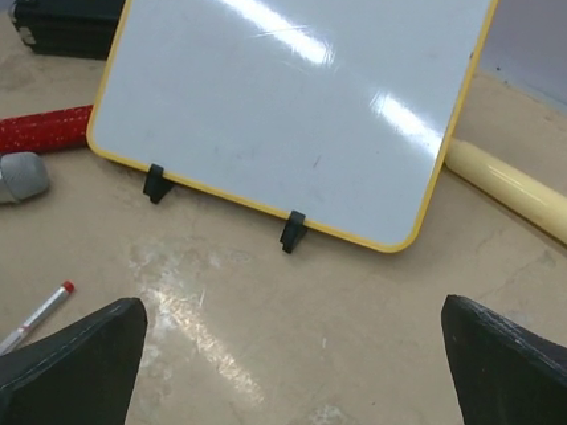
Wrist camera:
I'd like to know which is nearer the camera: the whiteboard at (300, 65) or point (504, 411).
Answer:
From the camera's viewpoint, the closer of the whiteboard at (300, 65) and point (504, 411) is point (504, 411).
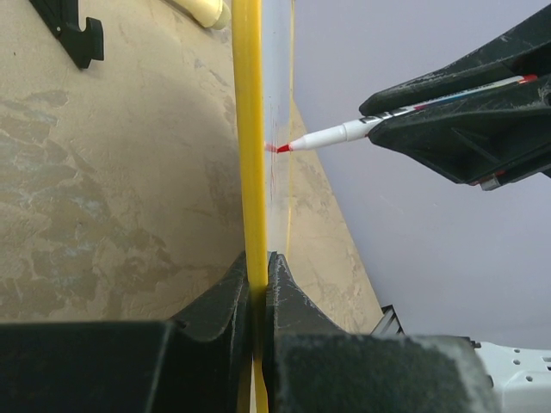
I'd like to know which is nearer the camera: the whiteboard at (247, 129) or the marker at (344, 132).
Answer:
From the camera's viewpoint, the closer of the whiteboard at (247, 129) and the marker at (344, 132) is the whiteboard.
